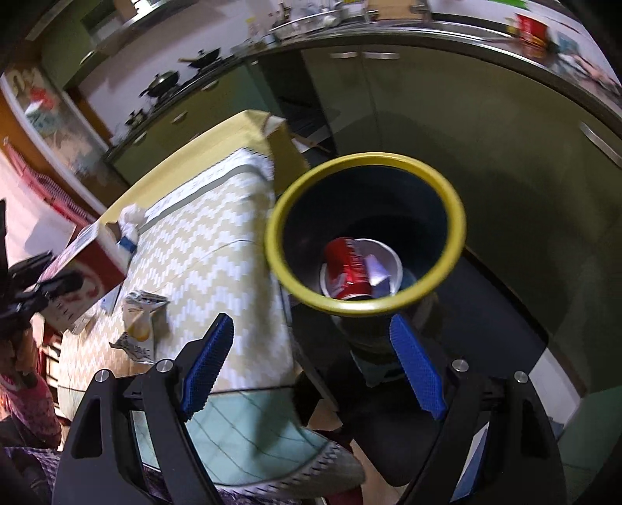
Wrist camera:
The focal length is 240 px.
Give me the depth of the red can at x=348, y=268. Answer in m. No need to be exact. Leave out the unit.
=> 0.32
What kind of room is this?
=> It is a kitchen with green cabinets, a dark countertop and a table covered with a patterned cloth.
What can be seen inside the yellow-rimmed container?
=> A red can and a white cup or bowl
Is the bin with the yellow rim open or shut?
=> Open
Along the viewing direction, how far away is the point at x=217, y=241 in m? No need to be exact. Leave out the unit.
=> 0.25
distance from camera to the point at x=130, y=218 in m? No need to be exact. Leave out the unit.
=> 0.35
